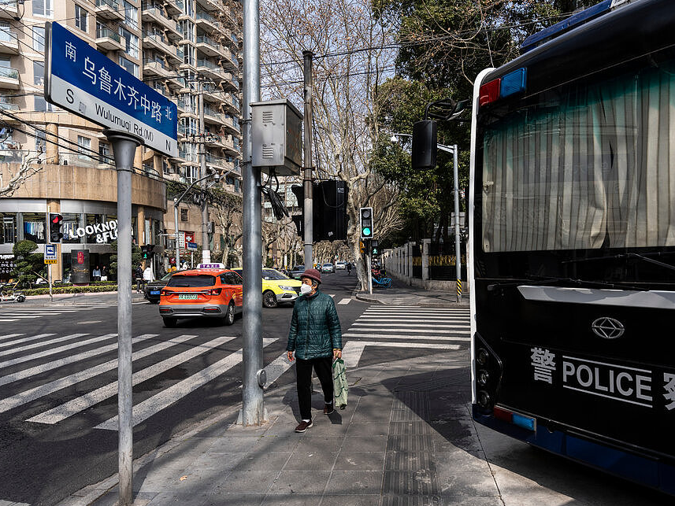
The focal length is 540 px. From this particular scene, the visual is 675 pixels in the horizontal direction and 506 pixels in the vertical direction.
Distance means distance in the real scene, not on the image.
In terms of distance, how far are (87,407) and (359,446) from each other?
390cm

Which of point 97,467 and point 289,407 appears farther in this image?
point 289,407

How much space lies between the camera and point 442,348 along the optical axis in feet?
37.1

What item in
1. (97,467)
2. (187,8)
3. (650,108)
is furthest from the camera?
(187,8)

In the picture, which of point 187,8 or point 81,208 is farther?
point 187,8

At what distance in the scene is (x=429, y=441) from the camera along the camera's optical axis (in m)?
5.23

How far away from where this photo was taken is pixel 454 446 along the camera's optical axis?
200 inches

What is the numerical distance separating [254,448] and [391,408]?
202 cm

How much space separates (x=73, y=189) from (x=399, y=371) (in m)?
35.6

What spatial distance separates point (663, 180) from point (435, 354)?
7965 mm

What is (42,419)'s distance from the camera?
257 inches

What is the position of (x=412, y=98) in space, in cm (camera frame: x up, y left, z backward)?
(712, -347, -2510)

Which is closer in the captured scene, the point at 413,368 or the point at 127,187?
the point at 127,187

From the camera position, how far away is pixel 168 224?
170 feet

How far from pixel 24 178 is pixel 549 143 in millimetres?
28966

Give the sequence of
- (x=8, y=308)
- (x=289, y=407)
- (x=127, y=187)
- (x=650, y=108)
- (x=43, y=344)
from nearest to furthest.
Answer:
(x=650, y=108) < (x=127, y=187) < (x=289, y=407) < (x=43, y=344) < (x=8, y=308)

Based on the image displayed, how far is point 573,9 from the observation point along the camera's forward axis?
16122 mm

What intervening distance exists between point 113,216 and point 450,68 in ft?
97.5

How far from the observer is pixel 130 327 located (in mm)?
3791

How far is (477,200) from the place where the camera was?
4305 millimetres

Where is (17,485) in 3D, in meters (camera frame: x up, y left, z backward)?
(-1.96, 2.68, -4.61)

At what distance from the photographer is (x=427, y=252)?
31.4 m

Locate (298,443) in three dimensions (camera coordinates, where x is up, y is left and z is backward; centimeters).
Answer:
(-186, 38, -528)
